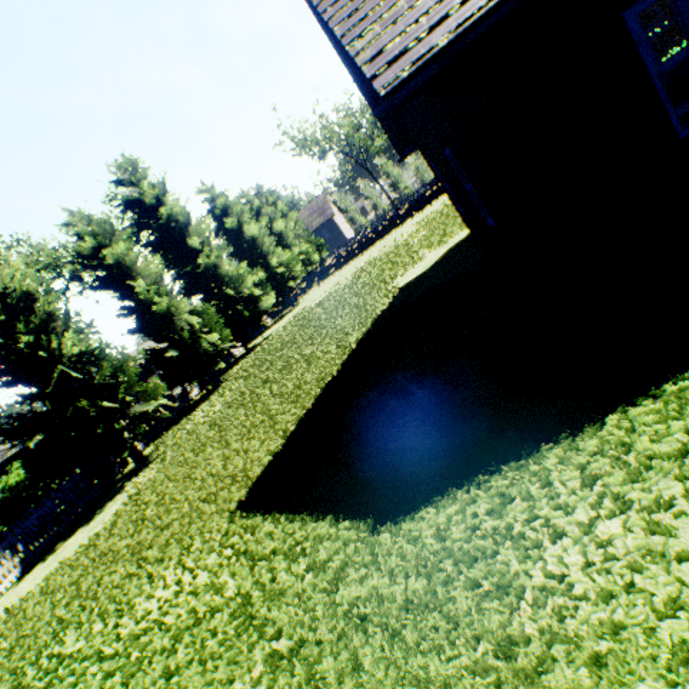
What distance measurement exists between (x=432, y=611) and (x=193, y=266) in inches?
1108

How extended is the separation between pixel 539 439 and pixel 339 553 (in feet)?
7.05

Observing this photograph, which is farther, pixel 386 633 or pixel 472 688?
pixel 386 633

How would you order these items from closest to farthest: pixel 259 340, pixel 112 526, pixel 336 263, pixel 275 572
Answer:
pixel 275 572
pixel 112 526
pixel 259 340
pixel 336 263

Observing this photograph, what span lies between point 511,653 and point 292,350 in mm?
14724

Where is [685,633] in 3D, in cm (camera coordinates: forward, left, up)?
(201, -158, -135)

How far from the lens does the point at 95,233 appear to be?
2209 centimetres

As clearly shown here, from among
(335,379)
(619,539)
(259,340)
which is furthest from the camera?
(259,340)

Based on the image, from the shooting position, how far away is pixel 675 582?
90.1 inches

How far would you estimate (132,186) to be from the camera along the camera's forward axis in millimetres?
28895

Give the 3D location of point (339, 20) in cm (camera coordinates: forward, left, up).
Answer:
(690, 6, 477)

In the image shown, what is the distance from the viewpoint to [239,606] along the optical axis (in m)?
4.66

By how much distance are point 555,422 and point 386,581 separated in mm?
1952

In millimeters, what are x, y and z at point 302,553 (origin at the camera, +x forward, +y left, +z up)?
(4714, 430, -2180)

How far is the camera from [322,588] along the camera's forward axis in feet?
13.2

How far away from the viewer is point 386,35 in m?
6.02

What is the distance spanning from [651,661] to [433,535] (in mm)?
1779

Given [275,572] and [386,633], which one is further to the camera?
[275,572]

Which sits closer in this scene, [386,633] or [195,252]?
[386,633]

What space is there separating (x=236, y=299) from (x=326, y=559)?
28.2 m

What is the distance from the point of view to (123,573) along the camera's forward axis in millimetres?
7601

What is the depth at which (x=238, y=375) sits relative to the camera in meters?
22.4

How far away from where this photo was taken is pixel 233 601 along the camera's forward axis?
188 inches
